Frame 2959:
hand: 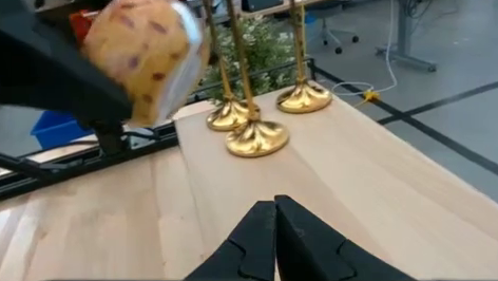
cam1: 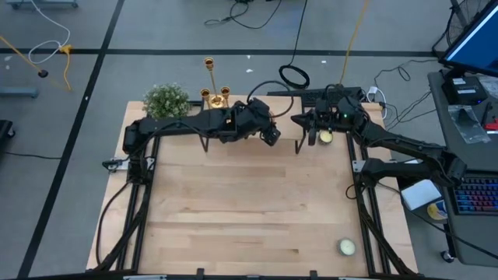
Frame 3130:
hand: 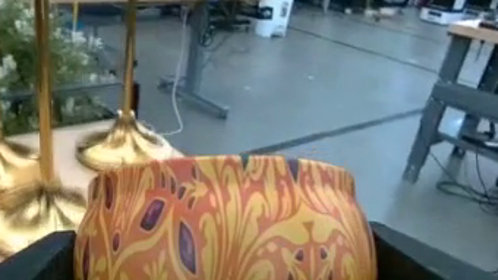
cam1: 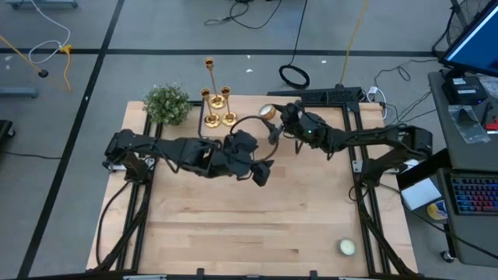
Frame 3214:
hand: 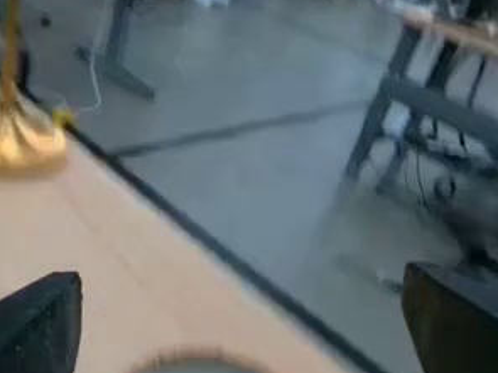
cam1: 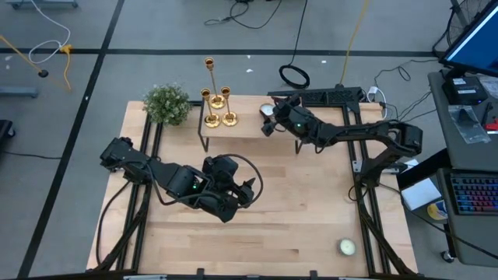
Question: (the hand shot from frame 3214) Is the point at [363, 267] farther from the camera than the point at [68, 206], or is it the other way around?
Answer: the point at [363, 267]

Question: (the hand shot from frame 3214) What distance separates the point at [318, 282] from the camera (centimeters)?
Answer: 202.0 cm

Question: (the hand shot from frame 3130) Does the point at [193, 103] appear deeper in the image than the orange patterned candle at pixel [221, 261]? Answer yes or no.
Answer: yes

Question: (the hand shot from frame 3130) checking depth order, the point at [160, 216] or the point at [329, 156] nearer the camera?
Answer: the point at [160, 216]

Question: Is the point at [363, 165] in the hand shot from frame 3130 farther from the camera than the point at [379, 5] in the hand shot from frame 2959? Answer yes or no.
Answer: no

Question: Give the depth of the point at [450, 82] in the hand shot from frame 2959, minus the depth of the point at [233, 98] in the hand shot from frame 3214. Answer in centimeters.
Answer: -79.2 cm

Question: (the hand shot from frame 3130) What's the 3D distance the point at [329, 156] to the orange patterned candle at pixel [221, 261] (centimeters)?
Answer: 290.4 cm

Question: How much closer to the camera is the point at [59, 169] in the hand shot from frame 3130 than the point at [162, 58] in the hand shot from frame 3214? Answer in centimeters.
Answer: 340.3 cm

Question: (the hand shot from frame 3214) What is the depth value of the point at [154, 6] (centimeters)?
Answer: 469.6 cm

